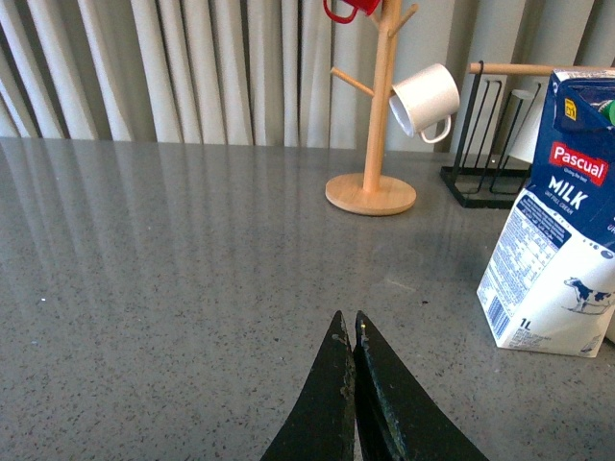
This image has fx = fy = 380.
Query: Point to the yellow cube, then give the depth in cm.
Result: not found
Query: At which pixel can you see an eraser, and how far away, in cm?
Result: not in the image
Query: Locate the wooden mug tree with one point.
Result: (372, 183)
